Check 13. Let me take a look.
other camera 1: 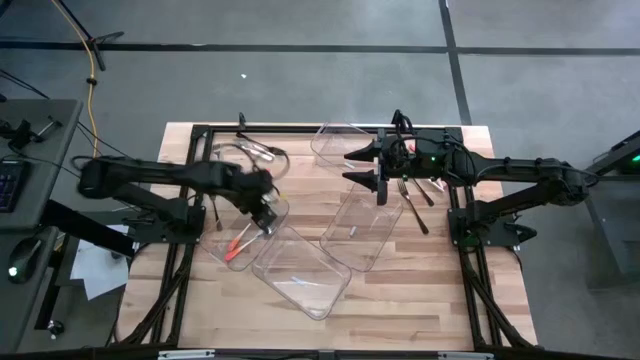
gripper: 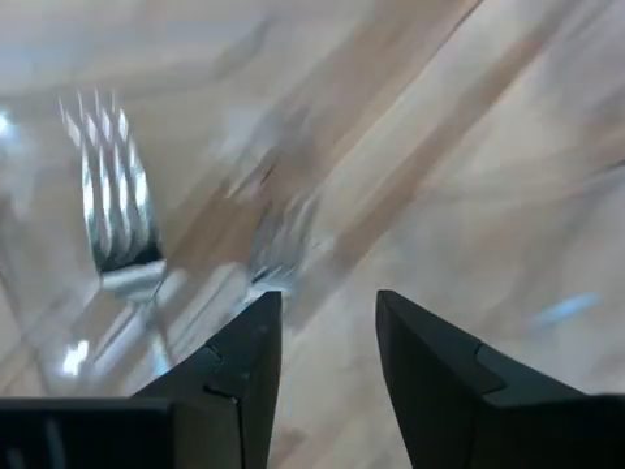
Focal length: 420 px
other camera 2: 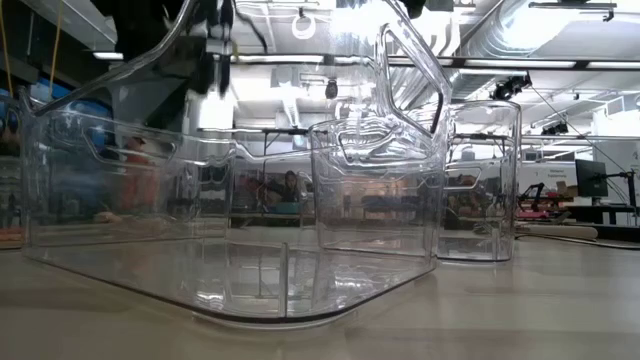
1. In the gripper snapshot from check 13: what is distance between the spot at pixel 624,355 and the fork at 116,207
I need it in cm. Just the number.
35.5
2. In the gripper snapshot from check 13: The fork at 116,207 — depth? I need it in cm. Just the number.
18.6
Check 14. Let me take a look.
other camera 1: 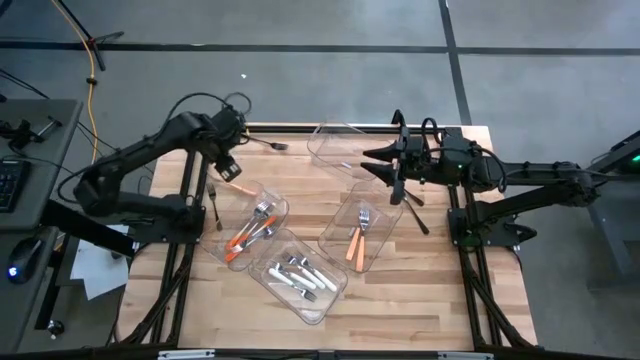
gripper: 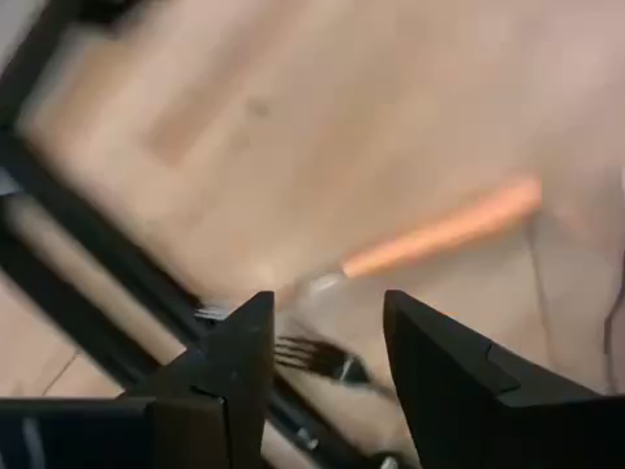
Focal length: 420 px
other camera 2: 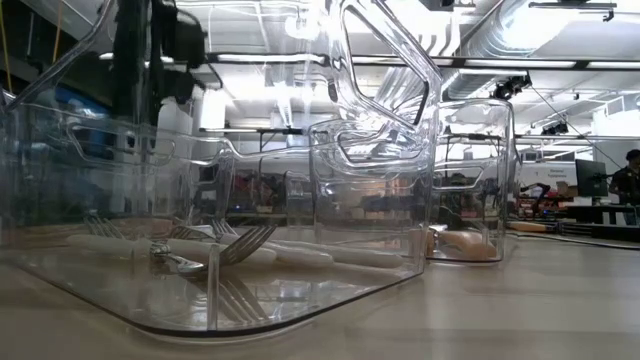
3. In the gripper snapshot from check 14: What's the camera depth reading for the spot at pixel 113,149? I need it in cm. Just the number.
25.6
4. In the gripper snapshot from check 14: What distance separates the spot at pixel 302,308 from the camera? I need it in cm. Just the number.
25.9
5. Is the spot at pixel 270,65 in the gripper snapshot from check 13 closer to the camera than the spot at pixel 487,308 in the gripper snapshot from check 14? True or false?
True.
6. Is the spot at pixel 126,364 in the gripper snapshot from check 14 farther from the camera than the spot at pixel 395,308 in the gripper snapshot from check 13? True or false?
True.
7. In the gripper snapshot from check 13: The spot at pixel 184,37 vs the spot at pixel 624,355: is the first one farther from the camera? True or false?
False.
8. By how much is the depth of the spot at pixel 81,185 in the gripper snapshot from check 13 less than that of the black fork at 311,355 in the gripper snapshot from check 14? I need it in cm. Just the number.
8.1
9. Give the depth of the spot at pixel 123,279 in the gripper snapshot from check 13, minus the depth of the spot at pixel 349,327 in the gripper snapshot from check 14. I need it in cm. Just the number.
-7.2
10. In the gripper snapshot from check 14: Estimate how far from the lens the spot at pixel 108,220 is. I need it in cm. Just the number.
26.3
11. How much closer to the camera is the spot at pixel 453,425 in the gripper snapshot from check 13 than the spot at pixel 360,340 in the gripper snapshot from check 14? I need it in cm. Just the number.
19.0
